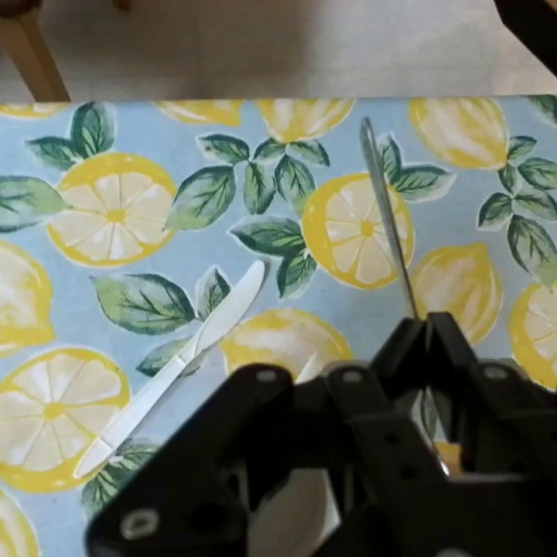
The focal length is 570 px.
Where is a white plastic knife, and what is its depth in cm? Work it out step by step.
Location: (227, 314)
Opposite edges: (76, 477), (264, 272)
Apparent size = sqrt((264 - 76)^2 + (477 - 272)^2) = 278 px
Actual size: about 15.2 cm
Depth = focal length * actual size / apparent size = 570 * 15.2 / 278 = 31.2 cm
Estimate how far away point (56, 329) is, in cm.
32.1
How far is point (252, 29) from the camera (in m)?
1.323
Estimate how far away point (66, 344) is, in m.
0.320
